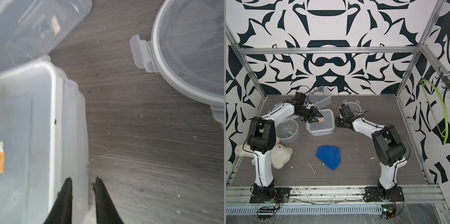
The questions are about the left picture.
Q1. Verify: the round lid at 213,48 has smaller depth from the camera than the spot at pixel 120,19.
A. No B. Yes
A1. B

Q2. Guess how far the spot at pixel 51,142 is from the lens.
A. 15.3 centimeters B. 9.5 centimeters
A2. B

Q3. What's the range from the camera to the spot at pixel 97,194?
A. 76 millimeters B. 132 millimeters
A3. A

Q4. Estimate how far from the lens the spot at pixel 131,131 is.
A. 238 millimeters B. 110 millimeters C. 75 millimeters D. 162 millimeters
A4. D

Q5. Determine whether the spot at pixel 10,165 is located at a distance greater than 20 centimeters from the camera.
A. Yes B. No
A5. B

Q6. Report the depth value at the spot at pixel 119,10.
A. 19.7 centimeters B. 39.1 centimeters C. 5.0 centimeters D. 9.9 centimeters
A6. A

